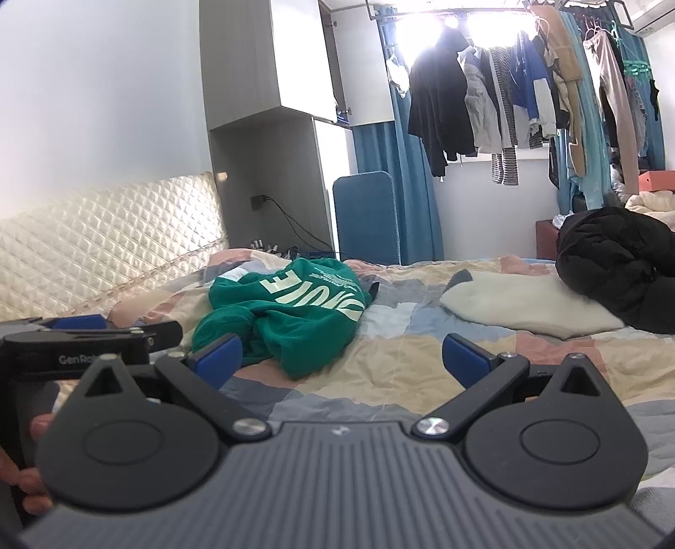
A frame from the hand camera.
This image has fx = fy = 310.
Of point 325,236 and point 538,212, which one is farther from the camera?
point 538,212

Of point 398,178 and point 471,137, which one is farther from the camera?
point 398,178

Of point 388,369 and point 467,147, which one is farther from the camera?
point 467,147

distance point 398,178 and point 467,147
3.1 ft

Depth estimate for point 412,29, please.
6.5 ft

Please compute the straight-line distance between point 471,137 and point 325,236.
3.5 ft

